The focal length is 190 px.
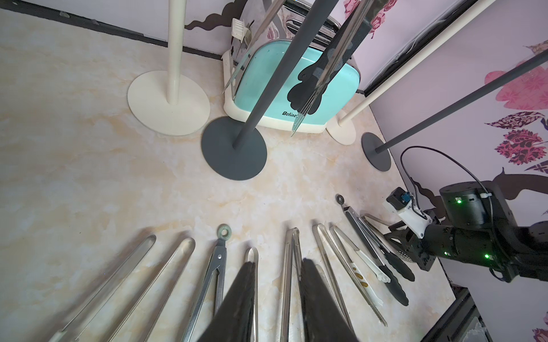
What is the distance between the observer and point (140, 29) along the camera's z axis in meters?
0.41

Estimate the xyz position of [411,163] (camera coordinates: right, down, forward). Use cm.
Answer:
(52.0, -0.3, 73.2)

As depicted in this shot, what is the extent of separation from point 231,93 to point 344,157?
362 millimetres

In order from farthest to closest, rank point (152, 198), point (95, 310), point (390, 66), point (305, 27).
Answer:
point (390, 66), point (152, 198), point (95, 310), point (305, 27)

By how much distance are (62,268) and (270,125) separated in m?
0.38

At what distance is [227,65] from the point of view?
1.405ft

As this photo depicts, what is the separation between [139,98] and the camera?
33.8 cm

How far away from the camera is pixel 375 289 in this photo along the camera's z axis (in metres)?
0.44

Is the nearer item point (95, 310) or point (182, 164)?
point (95, 310)

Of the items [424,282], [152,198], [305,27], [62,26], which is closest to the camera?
[305,27]

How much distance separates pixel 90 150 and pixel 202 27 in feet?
1.10

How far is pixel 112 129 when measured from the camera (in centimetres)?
30.3

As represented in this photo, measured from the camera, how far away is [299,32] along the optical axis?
20.2 cm

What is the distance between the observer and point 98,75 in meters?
0.32

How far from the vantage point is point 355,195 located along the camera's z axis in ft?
1.73

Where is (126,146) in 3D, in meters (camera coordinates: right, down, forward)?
(-0.239, -0.027, 0.304)

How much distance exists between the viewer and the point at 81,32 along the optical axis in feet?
1.10

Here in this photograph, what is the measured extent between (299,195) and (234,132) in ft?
0.64

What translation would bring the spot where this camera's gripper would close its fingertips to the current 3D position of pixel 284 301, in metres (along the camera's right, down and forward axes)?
(0.015, 0.165, 0.223)

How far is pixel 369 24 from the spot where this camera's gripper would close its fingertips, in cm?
21.1

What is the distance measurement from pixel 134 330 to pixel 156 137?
0.26 m

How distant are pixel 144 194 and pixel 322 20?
0.32 metres

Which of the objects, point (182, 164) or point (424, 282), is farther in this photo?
point (424, 282)

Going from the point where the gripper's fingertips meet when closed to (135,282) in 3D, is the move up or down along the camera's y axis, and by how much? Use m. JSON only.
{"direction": "down", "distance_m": 0.096}

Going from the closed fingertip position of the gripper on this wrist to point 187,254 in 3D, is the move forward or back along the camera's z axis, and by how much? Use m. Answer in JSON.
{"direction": "forward", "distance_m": 0.195}

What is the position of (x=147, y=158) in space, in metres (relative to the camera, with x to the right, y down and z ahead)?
(-0.210, -0.008, 0.313)

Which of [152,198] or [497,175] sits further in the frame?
[497,175]
